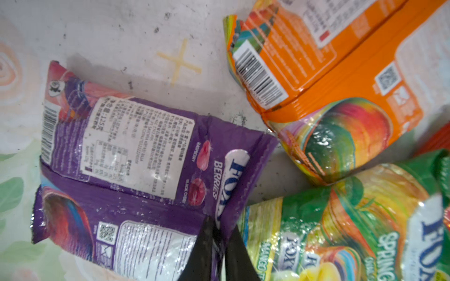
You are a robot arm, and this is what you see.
If y coordinates were measured upward from the bottom edge of the photo, which of the crinkly purple packet near (146,168) or the green packet near (363,228) would have the smaller y?
=> The green packet.
A lid slides in horizontally and hides the green packet near (363,228) only after hiding the crinkly purple packet near (146,168). From which side of the image does it enter: right or left?
=> Left.
If a laser pointer's dot moved from the green packet near (363,228) to the crinkly purple packet near (146,168) on a screen displaying this picture, would it travel right or left?
=> Left.
